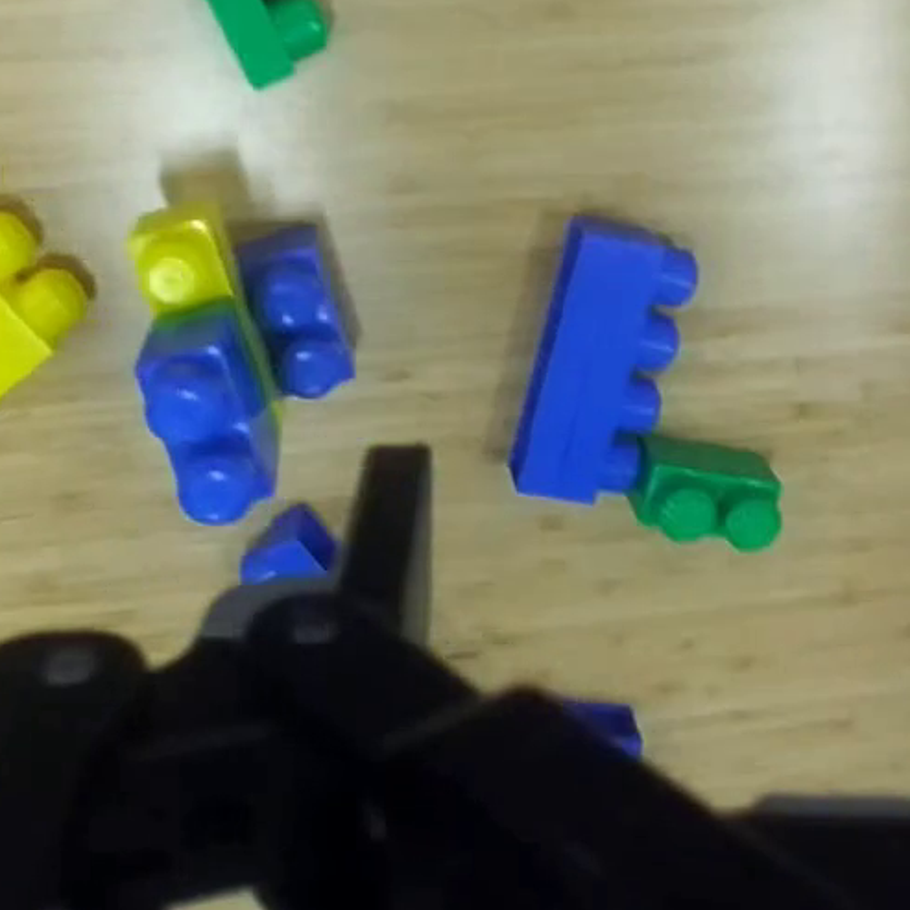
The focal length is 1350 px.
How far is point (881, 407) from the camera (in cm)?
66.8
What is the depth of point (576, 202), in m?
0.61
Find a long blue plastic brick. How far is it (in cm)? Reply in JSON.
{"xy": [578, 360], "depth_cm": 60.0}
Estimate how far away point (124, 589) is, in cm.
64.1
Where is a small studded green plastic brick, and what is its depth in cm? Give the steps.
Location: (707, 495)
Endpoints: (641, 483), (778, 507)
Apparent size = sqrt((778 - 641)^2 + (507 - 483)^2) = 139 px
True size ≈ 6.3 cm
Distance from the camera = focal length * true size / apparent size = 1350 * 6.3 / 139 = 61.2 cm
